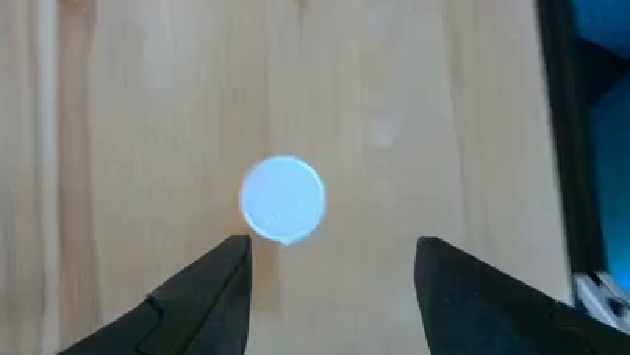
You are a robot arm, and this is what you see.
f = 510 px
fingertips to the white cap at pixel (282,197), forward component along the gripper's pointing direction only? 5.7 centimetres
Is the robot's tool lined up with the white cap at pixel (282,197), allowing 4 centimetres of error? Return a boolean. true
